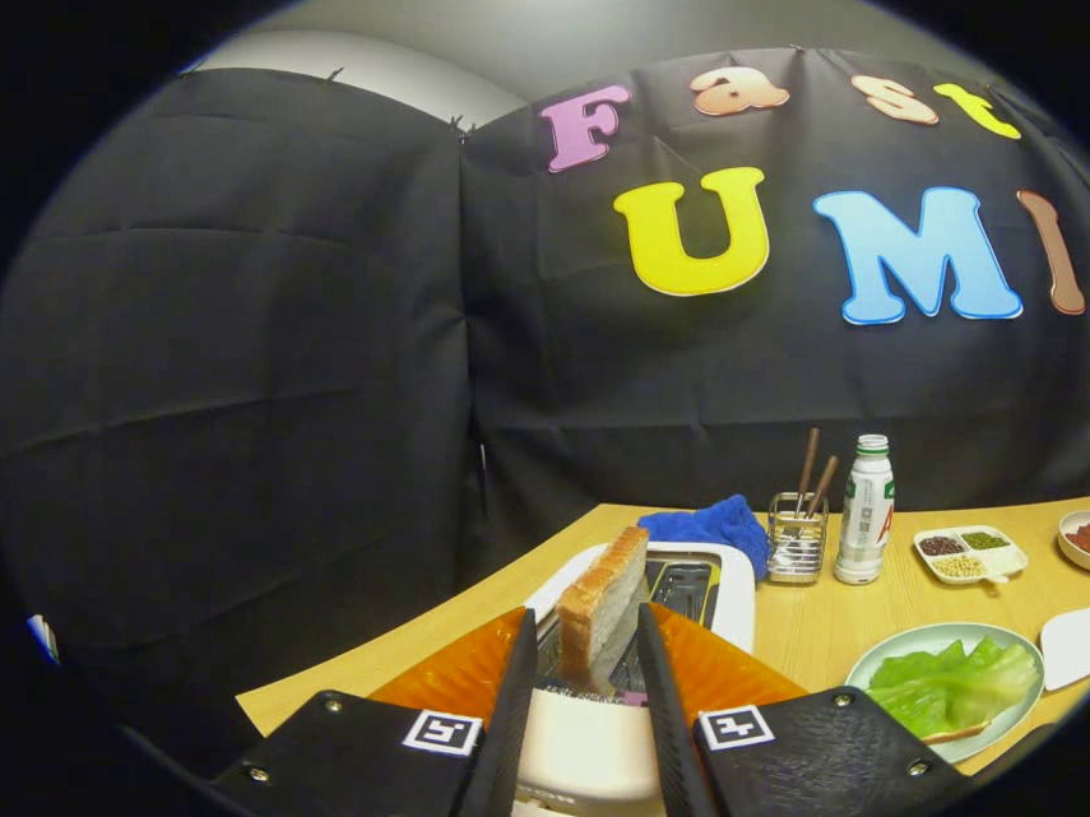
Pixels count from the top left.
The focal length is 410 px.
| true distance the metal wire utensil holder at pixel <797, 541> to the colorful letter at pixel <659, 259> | 23.9 inches |
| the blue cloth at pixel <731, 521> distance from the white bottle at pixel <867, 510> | 7.3 inches |
